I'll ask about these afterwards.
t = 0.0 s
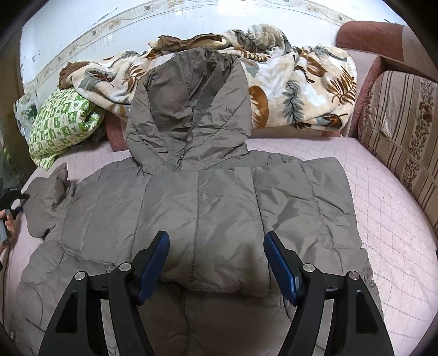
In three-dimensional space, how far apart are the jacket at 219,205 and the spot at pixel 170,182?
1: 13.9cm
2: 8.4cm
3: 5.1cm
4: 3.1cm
2
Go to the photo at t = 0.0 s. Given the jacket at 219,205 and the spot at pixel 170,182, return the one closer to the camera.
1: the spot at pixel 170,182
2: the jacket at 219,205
2
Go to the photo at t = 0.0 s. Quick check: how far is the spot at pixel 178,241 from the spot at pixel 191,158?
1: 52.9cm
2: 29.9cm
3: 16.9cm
3
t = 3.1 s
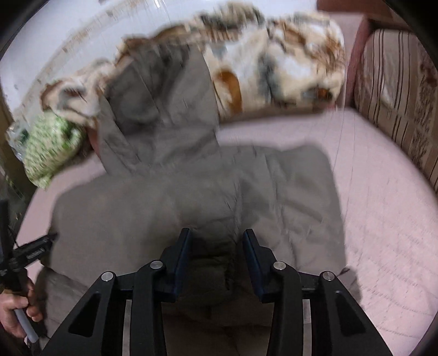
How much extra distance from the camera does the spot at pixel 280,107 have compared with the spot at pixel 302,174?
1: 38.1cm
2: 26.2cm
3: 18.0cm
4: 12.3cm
3
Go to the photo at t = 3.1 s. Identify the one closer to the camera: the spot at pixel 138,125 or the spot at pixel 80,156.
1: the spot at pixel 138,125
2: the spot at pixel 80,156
1
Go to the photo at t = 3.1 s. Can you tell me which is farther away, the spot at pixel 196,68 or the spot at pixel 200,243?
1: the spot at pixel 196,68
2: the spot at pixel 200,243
1
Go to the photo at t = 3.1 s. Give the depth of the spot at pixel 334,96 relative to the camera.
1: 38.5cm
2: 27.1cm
2
